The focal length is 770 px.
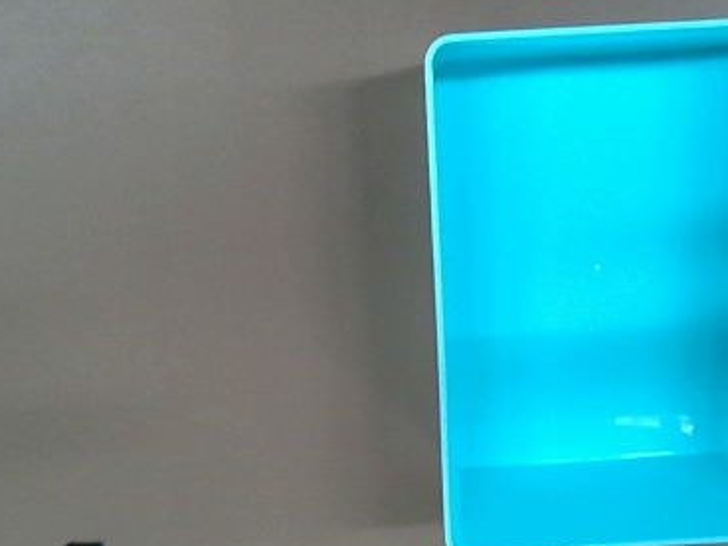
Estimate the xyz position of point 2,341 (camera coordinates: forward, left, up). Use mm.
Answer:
(498, 232, -44)

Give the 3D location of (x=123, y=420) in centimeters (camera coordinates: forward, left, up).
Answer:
(50.8, 15.8, -9.7)

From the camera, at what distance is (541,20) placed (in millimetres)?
444

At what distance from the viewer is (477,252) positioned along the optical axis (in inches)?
18.69

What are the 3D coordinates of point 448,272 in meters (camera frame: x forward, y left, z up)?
(0.477, -0.053, 0.001)

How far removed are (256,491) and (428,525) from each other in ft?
0.394

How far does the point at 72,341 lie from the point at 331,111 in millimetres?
222

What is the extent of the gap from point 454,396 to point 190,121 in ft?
0.781

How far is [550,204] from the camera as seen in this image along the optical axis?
0.472 m

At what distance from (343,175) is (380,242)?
0.156ft

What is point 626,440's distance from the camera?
511 mm

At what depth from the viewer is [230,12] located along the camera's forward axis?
1.454 feet

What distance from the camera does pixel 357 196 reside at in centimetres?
46.9

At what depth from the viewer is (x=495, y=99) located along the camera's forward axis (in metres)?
0.449

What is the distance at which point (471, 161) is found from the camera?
45.8 centimetres

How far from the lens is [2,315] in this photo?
1.619 ft

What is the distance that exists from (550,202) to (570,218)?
0.017 meters

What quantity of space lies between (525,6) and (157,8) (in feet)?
0.696
